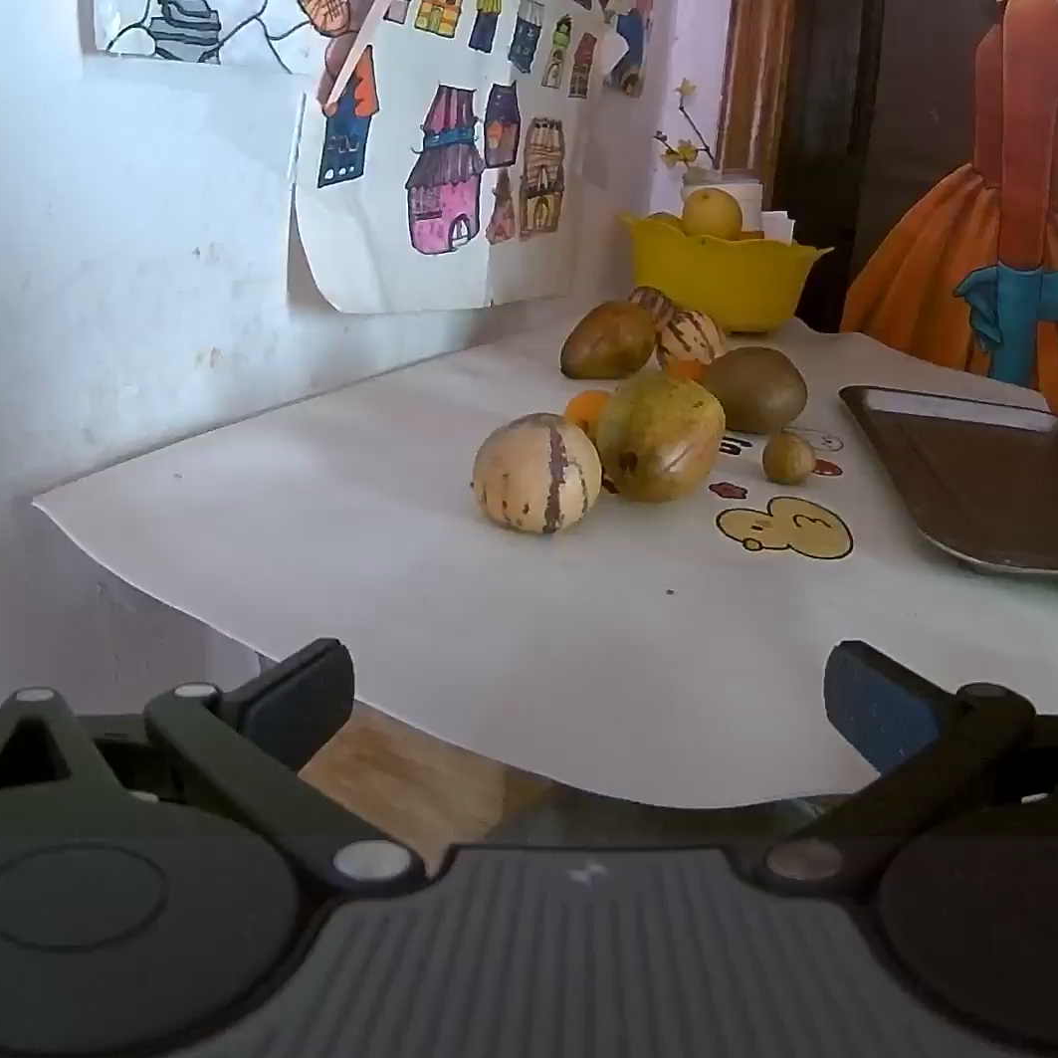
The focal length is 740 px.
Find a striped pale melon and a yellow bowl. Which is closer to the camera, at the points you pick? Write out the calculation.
Striped pale melon: pixel (534, 471), depth: about 26.3 cm
Yellow bowl: pixel (740, 282), depth: about 66.9 cm
Depths: 26.3 < 66.9
Closer to the camera: striped pale melon
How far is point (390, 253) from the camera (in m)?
0.410
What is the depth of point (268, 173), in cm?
31.7
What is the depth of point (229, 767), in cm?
6.9
